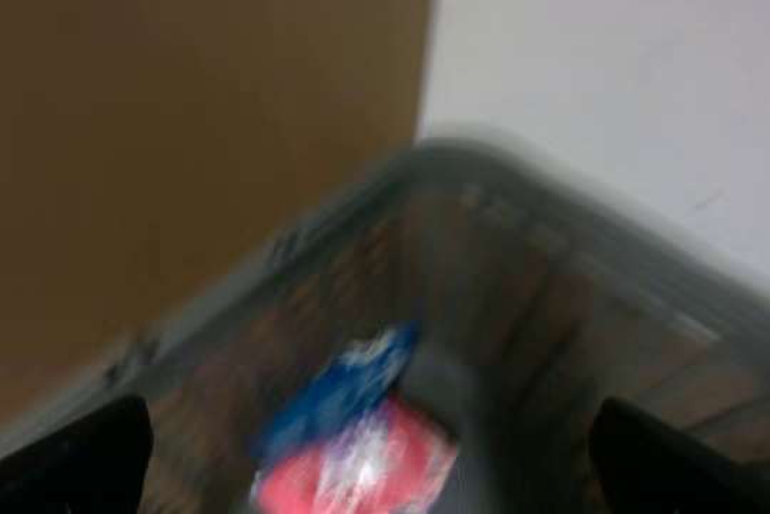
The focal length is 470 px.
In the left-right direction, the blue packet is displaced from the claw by 2 centimetres left.
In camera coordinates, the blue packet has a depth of 40 centimetres.
